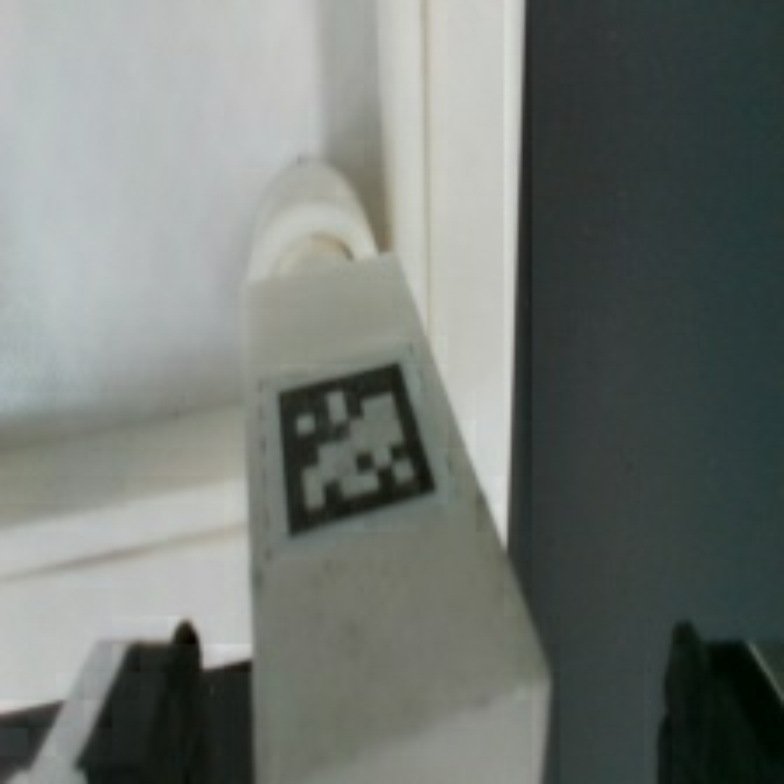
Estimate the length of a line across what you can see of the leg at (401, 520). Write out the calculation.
Physical size ~ 3.0 cm
Endpoints: (253, 524), (487, 519)
Apparent size = sqrt((487 - 253)**2 + (524 - 519)**2) = 234 px
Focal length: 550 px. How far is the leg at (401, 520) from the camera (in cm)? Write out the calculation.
Depth = focal length * physical size / apparent size = 550 * 3.0 / 234 = 7.1 cm
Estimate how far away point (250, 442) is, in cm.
8.1
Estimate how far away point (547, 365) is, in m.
0.17
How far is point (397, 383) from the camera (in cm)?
8.8
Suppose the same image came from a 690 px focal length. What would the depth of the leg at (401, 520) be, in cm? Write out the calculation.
Depth = focal length * physical size / apparent size = 690 * 3.0 / 234 = 8.8 cm
